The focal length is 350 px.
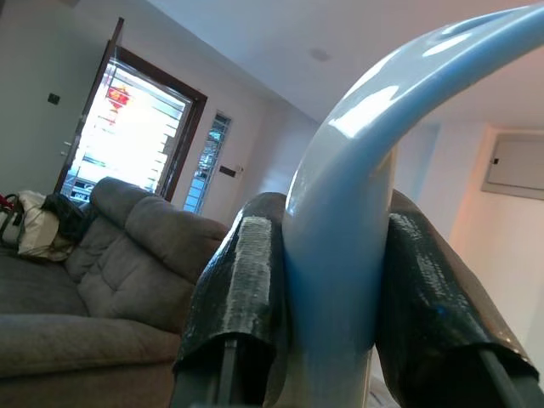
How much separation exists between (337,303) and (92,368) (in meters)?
1.050

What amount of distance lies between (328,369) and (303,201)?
0.037m

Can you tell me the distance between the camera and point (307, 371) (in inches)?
2.89

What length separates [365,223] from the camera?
0.204 ft

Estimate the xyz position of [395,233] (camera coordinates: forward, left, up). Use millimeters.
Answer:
(69, -25, -7)

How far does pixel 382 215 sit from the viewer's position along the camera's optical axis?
0.064 meters

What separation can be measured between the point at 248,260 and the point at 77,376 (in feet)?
3.445

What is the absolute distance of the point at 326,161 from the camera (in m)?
0.062

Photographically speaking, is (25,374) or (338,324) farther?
(25,374)

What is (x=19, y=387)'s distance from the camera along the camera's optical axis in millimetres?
813

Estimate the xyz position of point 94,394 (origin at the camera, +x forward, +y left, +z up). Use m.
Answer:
(0.906, 0.469, -0.517)

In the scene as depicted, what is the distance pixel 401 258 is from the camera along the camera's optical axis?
0.064 m

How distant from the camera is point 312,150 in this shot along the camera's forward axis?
0.068 meters

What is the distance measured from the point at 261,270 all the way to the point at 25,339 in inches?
40.63

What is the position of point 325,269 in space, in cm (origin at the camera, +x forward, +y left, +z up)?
(6.5, -1.0, -1.3)

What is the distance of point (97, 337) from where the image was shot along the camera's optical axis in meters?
0.929

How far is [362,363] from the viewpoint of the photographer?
2.96 inches

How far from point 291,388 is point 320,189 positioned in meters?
0.046

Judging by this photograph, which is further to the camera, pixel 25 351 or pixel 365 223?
pixel 25 351

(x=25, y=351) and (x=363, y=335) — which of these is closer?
(x=363, y=335)
